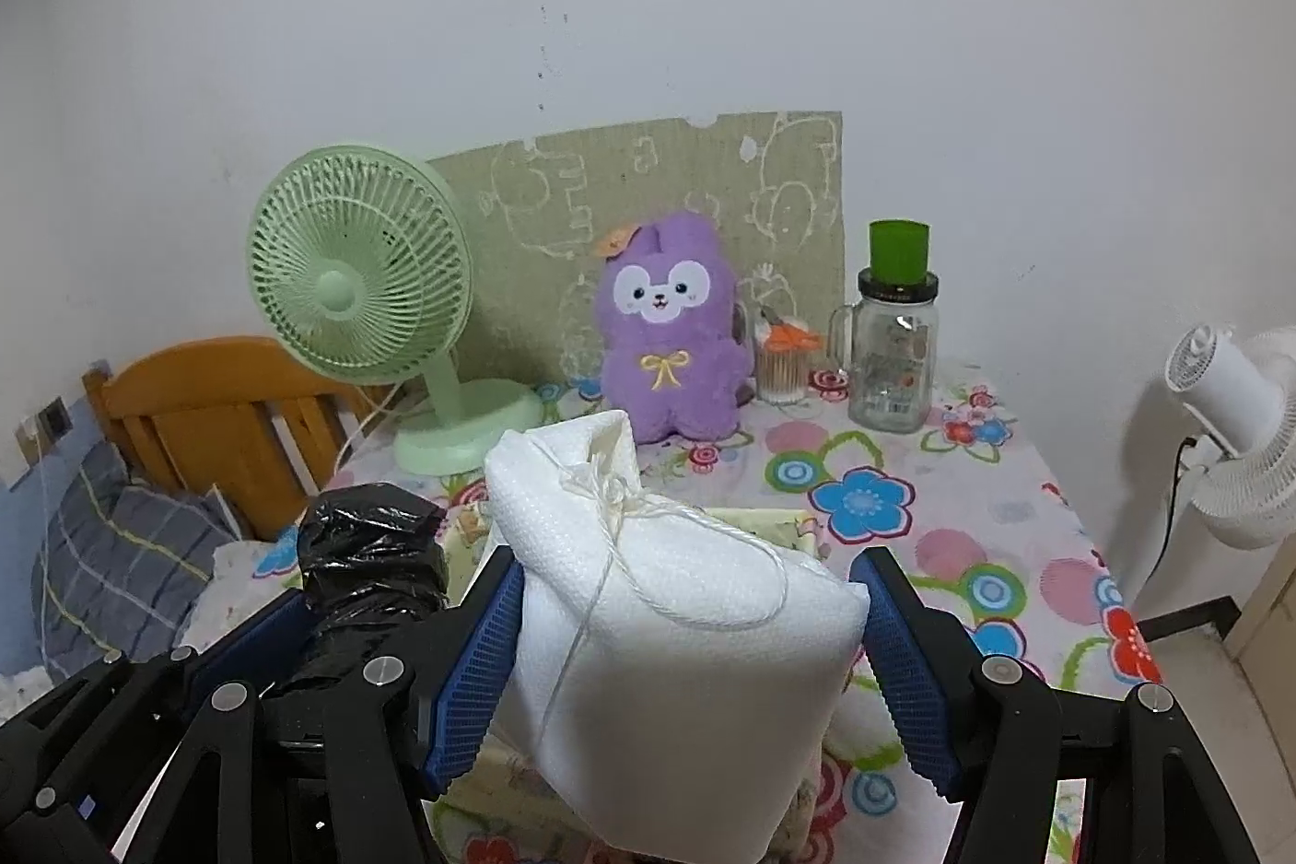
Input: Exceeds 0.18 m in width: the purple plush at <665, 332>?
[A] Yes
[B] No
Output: [B]
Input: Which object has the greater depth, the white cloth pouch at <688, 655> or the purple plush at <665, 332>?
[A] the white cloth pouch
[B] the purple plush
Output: [B]
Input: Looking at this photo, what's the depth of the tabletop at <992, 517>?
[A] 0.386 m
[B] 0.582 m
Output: [A]
